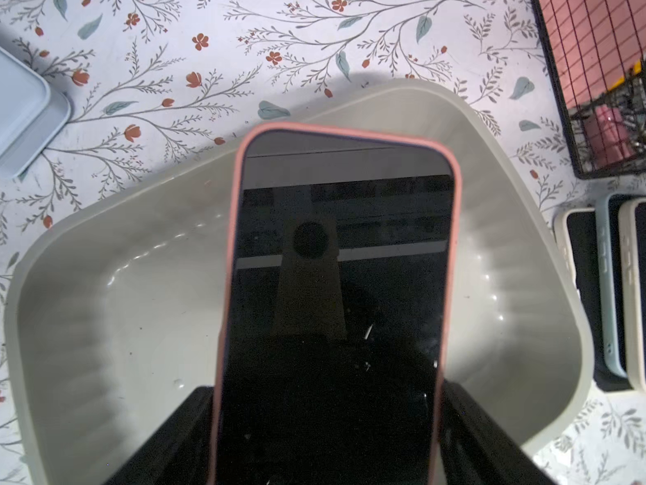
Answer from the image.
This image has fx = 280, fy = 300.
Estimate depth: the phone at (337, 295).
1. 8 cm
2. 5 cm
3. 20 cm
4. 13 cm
1. 8 cm
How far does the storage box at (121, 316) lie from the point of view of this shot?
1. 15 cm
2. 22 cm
2. 22 cm
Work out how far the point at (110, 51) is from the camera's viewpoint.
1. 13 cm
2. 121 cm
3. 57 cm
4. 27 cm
4. 27 cm
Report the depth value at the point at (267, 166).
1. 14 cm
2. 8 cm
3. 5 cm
2. 8 cm
